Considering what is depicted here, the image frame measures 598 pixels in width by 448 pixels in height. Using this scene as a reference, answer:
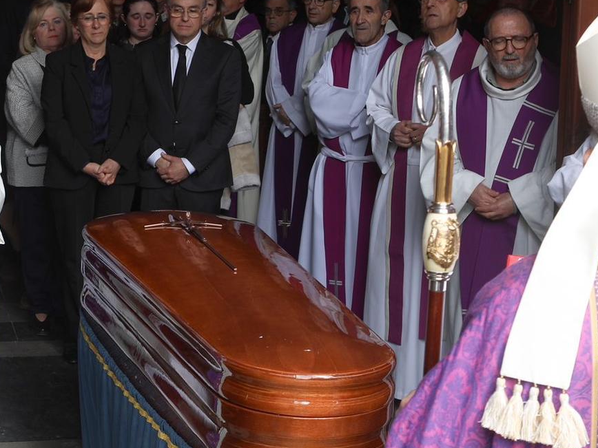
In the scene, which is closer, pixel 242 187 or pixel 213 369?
pixel 213 369

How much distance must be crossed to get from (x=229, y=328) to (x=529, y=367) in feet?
4.09

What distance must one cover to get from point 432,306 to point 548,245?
737 millimetres

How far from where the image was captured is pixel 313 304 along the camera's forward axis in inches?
137

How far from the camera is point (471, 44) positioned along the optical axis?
5758 mm

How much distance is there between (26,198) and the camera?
658cm

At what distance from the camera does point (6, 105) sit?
6.30 metres

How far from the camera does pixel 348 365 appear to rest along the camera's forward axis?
304cm

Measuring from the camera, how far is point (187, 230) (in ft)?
13.9

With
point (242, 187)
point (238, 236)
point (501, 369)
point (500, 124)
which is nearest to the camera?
point (501, 369)

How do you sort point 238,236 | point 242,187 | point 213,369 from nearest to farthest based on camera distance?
point 213,369
point 238,236
point 242,187

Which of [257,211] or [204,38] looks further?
[257,211]

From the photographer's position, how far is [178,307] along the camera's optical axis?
3.42 meters

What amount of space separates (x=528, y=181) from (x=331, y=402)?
96.1 inches

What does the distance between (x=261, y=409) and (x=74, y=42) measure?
350cm

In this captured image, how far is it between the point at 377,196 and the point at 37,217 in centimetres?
184

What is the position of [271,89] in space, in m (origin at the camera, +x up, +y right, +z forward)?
(0.76, -0.15, 7.34)

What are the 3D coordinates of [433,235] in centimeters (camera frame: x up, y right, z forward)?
(-2, 29, 283)

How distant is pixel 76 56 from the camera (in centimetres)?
587

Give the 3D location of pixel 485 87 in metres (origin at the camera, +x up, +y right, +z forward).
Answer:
(0.56, 0.75, 5.39)

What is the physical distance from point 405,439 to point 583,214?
518 millimetres

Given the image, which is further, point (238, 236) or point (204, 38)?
point (204, 38)

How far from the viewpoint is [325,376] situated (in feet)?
9.79
